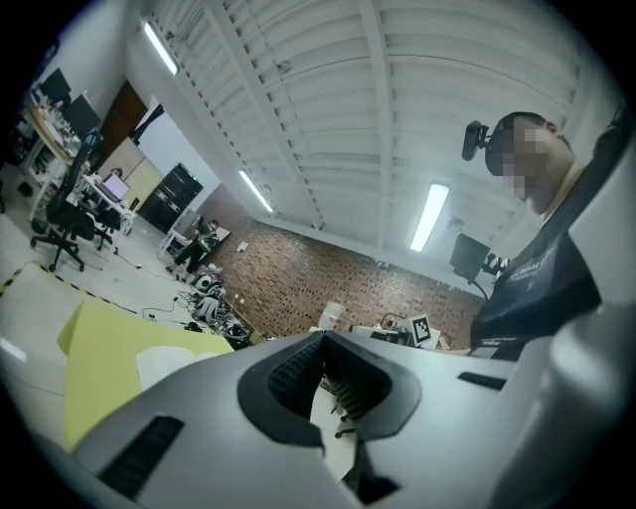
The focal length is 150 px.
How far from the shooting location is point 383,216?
2185 millimetres

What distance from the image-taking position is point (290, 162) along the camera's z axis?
219.4 centimetres

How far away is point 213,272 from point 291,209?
2.756m

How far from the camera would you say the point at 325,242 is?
11.160 ft

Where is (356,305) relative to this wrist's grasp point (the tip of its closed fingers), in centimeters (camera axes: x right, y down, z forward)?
(60.1, 81.6, 245.4)

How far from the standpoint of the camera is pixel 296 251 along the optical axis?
350.8cm

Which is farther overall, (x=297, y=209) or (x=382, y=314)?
(x=297, y=209)

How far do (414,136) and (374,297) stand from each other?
7.908ft

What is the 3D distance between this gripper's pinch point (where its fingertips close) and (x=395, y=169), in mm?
2115

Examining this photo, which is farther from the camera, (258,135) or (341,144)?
(258,135)

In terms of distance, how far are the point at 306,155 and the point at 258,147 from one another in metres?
1.055

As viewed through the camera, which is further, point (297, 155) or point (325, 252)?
point (325, 252)

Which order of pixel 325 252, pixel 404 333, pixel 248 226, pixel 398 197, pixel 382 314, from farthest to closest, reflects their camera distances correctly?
pixel 248 226 → pixel 325 252 → pixel 382 314 → pixel 398 197 → pixel 404 333

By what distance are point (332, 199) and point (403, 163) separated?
1459 millimetres

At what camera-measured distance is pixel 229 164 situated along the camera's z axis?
2.916 meters

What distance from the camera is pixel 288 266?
334.9cm

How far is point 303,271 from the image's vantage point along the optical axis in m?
3.190

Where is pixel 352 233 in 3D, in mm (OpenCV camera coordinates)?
(696, -543, 3380)

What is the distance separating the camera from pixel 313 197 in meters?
2.951

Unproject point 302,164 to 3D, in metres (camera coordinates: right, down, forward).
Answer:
(-0.324, -1.551, 2.283)

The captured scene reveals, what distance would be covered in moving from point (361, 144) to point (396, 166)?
50.5 cm

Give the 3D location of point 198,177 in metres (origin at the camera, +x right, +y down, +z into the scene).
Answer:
(-6.308, -4.060, 5.875)

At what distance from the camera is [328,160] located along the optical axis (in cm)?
199.2

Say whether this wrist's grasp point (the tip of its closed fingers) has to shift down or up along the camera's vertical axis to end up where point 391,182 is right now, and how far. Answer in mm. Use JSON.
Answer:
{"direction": "up", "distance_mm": 1065}

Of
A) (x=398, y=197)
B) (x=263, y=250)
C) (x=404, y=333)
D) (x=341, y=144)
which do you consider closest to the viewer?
(x=404, y=333)

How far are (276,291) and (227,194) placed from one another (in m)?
6.106

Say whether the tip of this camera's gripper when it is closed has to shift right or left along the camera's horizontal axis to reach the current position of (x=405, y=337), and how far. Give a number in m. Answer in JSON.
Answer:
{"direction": "right", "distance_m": 0.174}
